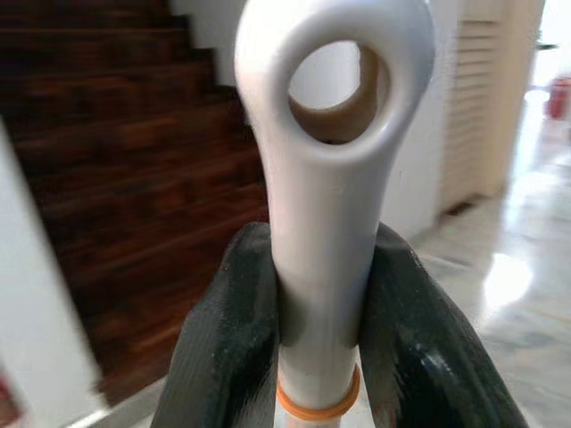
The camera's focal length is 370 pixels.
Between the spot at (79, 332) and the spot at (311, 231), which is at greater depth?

The spot at (79, 332)

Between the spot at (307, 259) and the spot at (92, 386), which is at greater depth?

The spot at (92, 386)

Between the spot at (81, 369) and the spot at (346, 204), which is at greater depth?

The spot at (81, 369)

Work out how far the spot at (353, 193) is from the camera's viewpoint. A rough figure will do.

About 0.06 metres

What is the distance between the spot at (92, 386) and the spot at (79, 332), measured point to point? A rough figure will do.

About 0.14 metres

